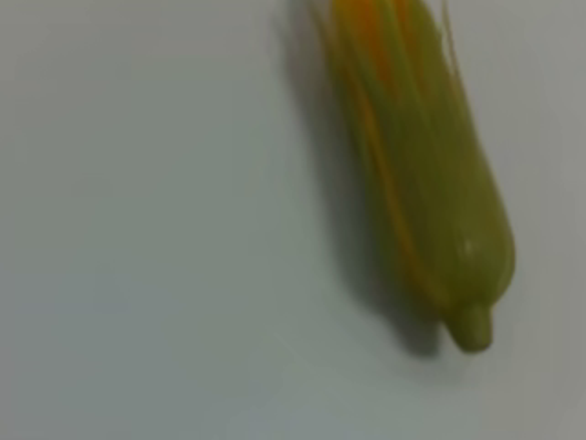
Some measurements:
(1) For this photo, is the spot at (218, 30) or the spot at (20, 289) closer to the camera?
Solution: The spot at (20, 289).
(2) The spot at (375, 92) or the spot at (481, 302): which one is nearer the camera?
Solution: The spot at (481, 302).
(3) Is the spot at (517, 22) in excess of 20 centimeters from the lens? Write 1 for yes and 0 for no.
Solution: 1
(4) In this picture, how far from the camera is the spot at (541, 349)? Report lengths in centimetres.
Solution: 43.2 centimeters.
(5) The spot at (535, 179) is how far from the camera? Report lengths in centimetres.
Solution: 48.0 centimeters.
